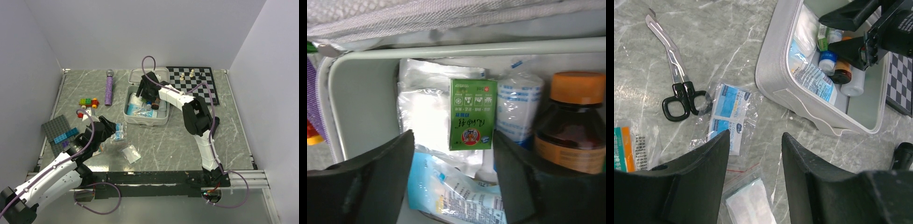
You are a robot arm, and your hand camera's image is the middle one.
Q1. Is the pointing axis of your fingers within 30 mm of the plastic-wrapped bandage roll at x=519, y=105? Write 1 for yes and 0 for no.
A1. 0

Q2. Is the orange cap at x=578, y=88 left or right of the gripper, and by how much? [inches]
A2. right by 2.8 in

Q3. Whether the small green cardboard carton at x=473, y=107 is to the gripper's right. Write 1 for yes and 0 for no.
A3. 1

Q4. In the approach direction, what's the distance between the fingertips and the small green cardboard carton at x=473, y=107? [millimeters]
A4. 10 mm

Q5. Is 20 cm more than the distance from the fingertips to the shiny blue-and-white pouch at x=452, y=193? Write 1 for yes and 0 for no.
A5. 1

